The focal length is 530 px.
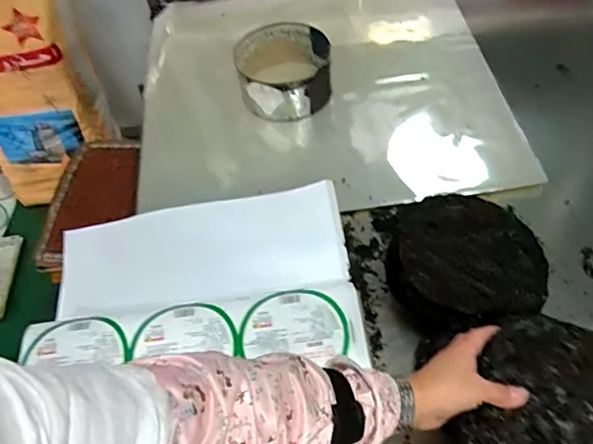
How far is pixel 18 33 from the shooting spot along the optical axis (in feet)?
4.42

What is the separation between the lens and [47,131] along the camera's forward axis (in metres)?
1.55

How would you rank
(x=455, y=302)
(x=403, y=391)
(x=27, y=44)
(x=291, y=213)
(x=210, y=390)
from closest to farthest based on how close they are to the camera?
(x=210, y=390)
(x=403, y=391)
(x=455, y=302)
(x=291, y=213)
(x=27, y=44)

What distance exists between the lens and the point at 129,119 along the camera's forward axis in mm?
1816

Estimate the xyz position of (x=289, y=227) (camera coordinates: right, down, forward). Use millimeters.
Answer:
(-11, 10, 933)

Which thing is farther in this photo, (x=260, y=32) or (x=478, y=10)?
(x=478, y=10)

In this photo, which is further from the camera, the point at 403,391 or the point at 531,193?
the point at 531,193

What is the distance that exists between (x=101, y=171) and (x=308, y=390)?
1009mm

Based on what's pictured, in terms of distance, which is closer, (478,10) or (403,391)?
(403,391)

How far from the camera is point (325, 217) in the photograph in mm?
922

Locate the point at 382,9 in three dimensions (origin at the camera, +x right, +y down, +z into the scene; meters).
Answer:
(0.237, -0.587, 1.467)

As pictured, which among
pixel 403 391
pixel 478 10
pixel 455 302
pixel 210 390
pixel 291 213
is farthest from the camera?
pixel 478 10

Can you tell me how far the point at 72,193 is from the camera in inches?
49.44

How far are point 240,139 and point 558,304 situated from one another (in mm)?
705

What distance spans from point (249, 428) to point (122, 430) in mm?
120

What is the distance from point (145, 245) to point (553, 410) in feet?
2.31

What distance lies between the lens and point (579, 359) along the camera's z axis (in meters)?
0.57

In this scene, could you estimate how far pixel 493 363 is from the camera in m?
0.57

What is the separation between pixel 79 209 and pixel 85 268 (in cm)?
33.8

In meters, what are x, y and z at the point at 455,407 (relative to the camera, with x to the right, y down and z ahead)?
(0.157, 0.183, 0.520)

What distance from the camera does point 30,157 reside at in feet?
5.40

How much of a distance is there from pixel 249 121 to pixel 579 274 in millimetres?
690

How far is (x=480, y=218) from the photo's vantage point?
0.82m
